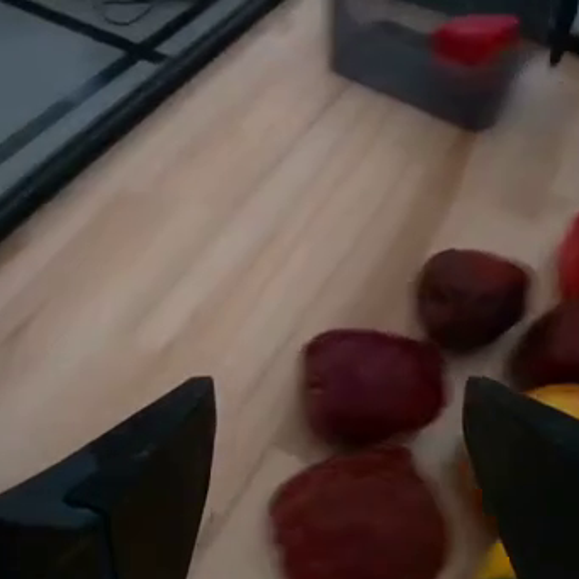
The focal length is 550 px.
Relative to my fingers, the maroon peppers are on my right.
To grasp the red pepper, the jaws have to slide right.
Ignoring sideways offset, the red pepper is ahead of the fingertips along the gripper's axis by 0.391 m.
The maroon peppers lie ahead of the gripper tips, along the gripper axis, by 0.098 m.
